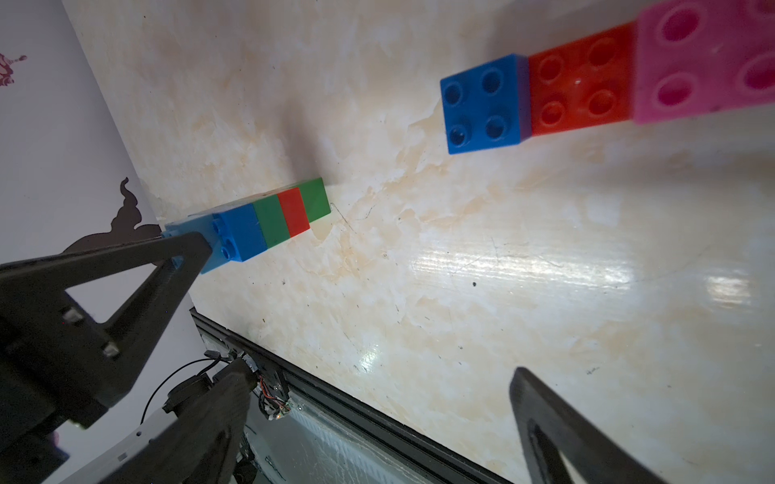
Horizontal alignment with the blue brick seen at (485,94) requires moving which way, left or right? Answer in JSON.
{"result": "right"}

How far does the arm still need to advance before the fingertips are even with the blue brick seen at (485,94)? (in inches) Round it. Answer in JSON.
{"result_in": 2}

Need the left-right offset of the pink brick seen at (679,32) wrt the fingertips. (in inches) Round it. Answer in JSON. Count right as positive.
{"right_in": 3}

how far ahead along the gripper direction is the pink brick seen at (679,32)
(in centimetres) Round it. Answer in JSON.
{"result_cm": 3}

